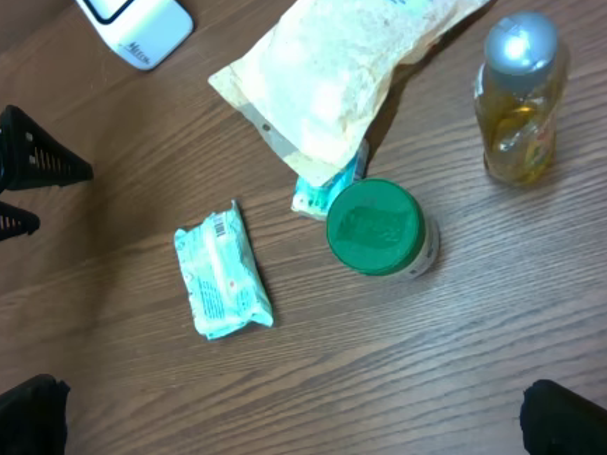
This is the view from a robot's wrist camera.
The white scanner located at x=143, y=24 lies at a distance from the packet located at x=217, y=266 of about 28 centimetres.
